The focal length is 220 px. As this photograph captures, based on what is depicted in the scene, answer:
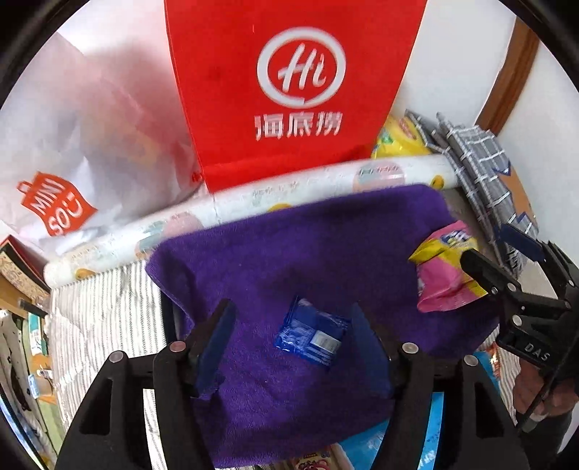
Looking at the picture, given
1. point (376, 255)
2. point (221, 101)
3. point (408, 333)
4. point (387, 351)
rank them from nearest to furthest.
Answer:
1. point (387, 351)
2. point (221, 101)
3. point (408, 333)
4. point (376, 255)

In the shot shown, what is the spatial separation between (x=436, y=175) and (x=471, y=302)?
0.626 ft

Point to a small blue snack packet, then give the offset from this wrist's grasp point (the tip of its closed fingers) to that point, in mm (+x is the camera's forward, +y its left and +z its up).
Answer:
(312, 337), offset (39, -16, -40)

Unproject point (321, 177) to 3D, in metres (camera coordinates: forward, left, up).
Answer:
(0.230, -0.030, 0.073)

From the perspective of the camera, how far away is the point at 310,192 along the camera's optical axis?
224 millimetres

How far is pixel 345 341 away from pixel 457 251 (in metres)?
0.135

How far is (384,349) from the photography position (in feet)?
0.238

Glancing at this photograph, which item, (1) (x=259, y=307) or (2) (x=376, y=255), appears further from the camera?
(2) (x=376, y=255)

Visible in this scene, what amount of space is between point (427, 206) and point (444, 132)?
15.3 centimetres

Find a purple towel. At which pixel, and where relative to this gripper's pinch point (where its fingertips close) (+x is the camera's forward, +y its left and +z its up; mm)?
(290, 260), offset (91, 3, 20)

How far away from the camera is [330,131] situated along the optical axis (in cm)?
22.7

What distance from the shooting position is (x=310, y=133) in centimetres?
22.4

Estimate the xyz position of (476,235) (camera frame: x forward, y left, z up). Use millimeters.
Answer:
(269, -296, 16)

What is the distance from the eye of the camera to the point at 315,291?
0.680 feet

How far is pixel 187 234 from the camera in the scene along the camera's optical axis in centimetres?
19.5

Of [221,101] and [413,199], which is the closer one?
[221,101]

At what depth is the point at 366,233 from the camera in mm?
242

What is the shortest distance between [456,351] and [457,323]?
0.115ft

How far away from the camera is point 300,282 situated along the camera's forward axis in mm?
211
